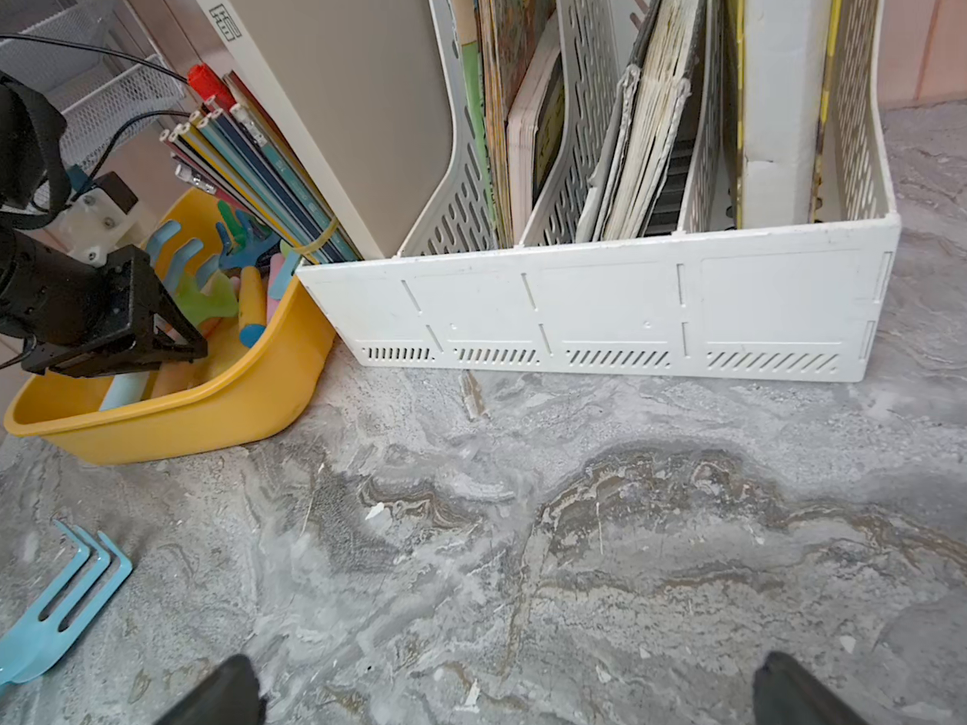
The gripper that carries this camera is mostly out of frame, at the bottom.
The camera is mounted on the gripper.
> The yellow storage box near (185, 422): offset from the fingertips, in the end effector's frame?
You'd move 232 millimetres to the left, 92 millimetres down and 251 millimetres forward.
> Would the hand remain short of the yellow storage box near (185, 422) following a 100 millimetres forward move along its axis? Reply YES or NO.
YES
